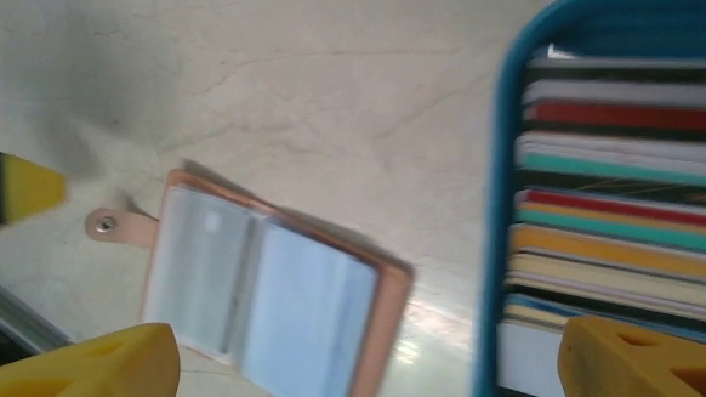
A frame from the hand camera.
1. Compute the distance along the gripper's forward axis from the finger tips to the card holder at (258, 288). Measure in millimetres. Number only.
141
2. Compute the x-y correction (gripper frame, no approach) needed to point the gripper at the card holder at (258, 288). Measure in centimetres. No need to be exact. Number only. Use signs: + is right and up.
-6, -10
